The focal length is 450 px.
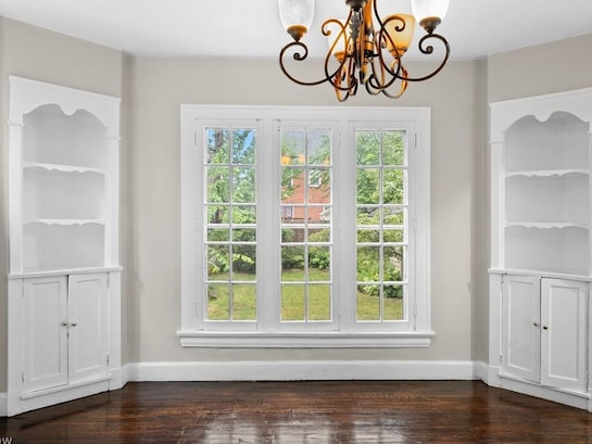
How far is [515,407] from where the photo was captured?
3.21 metres

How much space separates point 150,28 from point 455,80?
2441 mm

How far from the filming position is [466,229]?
377 centimetres

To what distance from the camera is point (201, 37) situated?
3.28m

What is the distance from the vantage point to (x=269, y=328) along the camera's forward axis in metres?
3.71

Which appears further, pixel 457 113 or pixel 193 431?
pixel 457 113

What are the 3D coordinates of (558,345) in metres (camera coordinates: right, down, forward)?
(1.93, 0.91, 3.29)

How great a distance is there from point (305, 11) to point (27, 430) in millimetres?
2974

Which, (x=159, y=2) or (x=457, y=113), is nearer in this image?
(x=159, y=2)

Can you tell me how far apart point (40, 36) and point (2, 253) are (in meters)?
1.55

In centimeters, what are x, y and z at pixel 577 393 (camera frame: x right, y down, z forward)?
(201, 122, 320)

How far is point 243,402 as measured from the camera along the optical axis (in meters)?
3.26

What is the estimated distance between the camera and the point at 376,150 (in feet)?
12.3

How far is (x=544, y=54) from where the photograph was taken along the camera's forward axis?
3377 mm

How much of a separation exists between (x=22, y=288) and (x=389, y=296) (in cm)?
277

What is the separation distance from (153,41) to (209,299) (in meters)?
2.07

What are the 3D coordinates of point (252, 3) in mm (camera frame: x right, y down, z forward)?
(-271, -1360, 2775)

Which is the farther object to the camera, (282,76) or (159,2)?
(282,76)

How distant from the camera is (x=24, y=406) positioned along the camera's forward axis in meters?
3.08

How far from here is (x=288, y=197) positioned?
3.73 m

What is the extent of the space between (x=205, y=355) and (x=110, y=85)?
230cm
